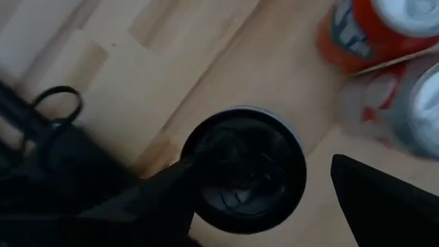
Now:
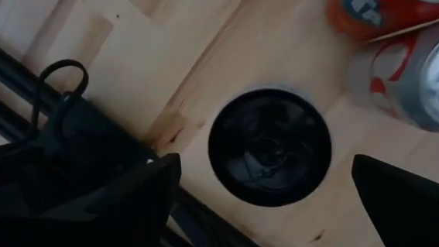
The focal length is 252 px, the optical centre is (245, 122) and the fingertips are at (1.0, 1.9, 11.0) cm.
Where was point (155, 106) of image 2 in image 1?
[146, 134]
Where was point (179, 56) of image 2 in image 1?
[173, 84]
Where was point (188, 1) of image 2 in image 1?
[184, 32]
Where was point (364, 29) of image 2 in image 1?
[353, 61]
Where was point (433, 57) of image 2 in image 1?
[420, 87]
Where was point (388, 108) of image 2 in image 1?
[380, 137]
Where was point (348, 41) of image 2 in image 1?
[338, 72]
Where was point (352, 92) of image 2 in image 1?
[345, 122]
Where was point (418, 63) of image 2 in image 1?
[406, 93]
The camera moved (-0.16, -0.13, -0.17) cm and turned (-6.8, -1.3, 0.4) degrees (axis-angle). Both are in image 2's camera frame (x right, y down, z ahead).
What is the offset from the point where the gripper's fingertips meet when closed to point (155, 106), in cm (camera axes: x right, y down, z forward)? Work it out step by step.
Match in image 1: (146, 134)
Lens distortion: small
With the camera's turn undone = (146, 134) rotated by (6.8, 1.3, -0.4) degrees = (152, 105)
Parallax in x = 152 − 155 = -3 px, too small to triangulate
Estimated depth ≈ 27.5 cm
Right of the camera = (x − centre x) × depth / focal length = (155 − 245) × 27.5 / 252 = -9.8 cm
Down from the camera = (y − centre y) × depth / focal length = (106 − 122) × 27.5 / 252 = -1.7 cm
Offset = (right, down, depth) − fingertips = (-9.8, -1.7, 27.5) − (1.0, 1.9, 11.0) = (-10.8, -3.6, 16.5) cm
Is that point where the fingertips would close? no
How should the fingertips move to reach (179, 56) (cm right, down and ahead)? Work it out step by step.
Match in image 1: (173, 84)
Lens distortion: small
With the camera's turn undone = (173, 84) rotated by (6.8, 1.3, -0.4) degrees = (177, 54)
Parallax in x = 177 − 179 = -2 px, too small to triangulate
Estimated depth ≈ 26.2 cm
Right of the camera = (x − centre x) × depth / focal length = (179 − 245) × 26.2 / 252 = -6.9 cm
Down from the camera = (y − centre y) × depth / focal length = (56 − 122) × 26.2 / 252 = -6.9 cm
Offset = (right, down, depth) − fingertips = (-6.9, -6.9, 26.2) − (1.0, 1.9, 11.0) = (-7.9, -8.8, 15.2) cm
Is that point where the fingertips would close? no
